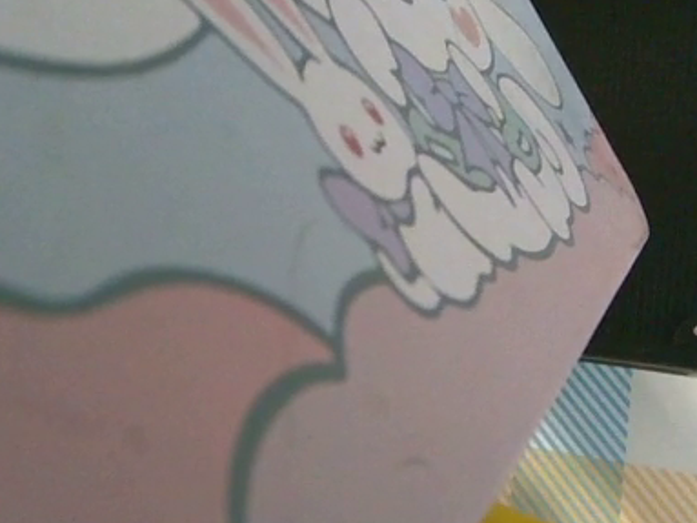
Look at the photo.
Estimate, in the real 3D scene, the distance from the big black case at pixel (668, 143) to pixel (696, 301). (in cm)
10.2 centimeters
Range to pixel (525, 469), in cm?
60.9 centimeters
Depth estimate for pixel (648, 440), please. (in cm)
58.5 centimeters
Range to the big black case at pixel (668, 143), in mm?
453 millimeters
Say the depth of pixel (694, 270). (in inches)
17.0 inches
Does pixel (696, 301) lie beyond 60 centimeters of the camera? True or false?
False
